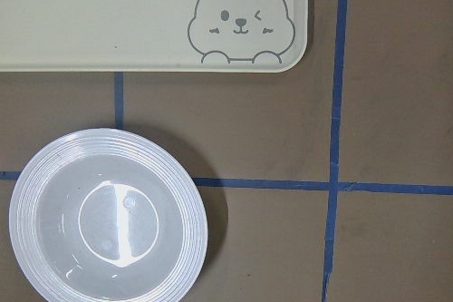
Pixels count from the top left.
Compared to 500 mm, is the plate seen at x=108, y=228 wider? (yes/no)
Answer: No
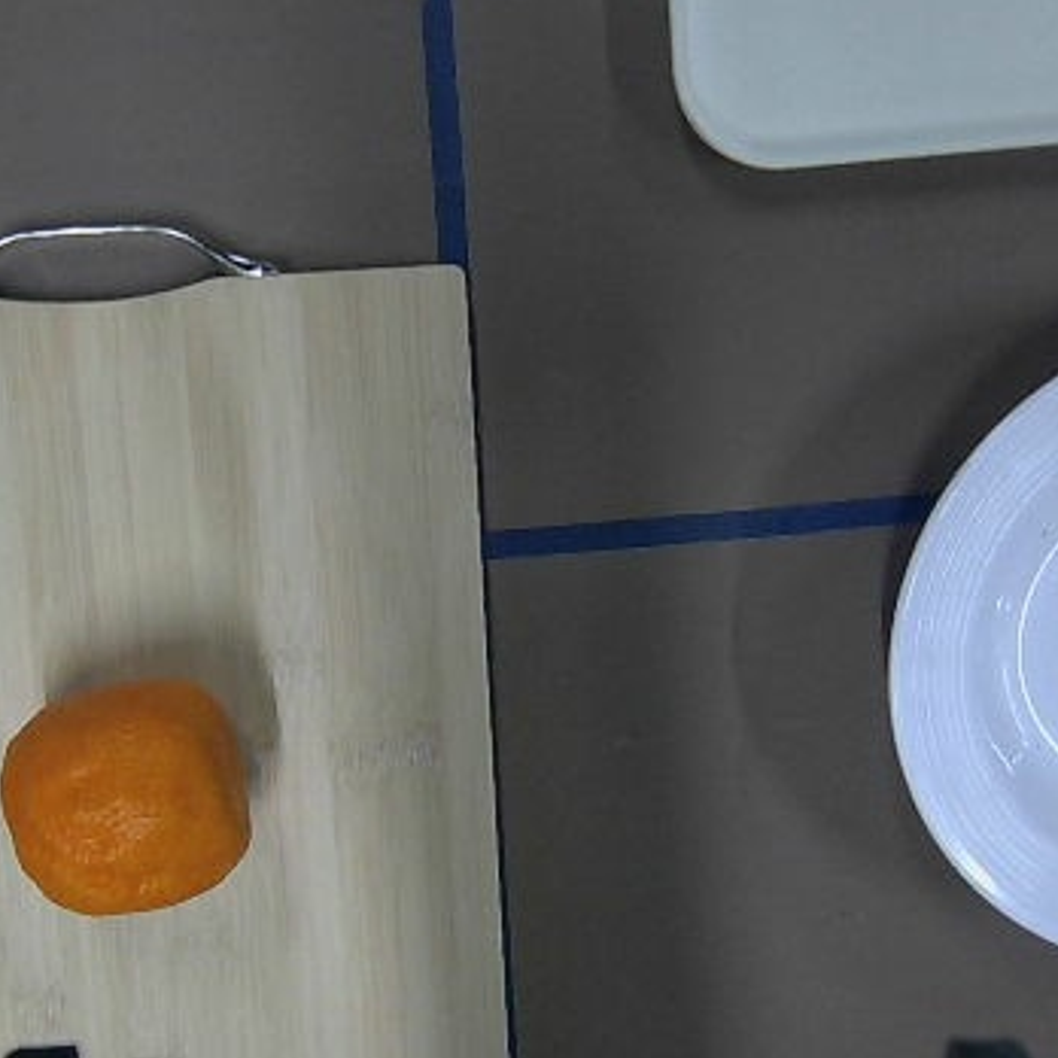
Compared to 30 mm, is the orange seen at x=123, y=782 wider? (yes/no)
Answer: Yes
